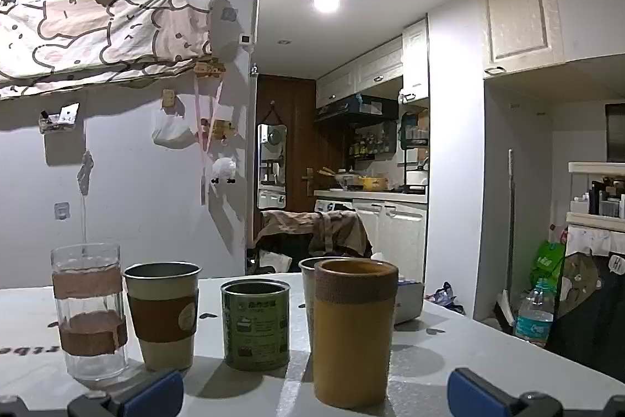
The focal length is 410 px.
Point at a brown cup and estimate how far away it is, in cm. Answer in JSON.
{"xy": [354, 311], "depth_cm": 31.5}
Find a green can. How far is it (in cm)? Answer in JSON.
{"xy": [256, 306], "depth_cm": 39.0}
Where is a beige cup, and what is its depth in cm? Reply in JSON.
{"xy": [164, 291], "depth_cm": 36.3}
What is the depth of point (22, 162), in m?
1.060
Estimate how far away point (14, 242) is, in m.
1.093
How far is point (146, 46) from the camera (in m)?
1.118
